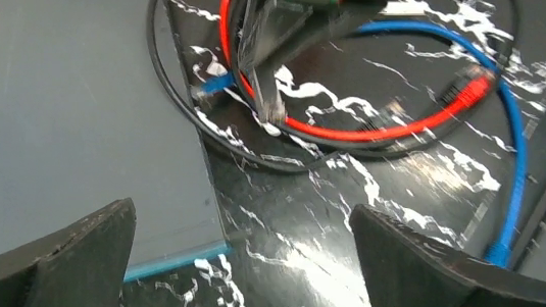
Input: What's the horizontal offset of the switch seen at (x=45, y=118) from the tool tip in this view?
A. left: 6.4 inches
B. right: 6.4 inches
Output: A
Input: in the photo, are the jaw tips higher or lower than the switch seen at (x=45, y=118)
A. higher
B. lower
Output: B
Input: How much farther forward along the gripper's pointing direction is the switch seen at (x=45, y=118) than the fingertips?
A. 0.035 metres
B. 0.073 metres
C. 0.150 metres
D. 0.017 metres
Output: C
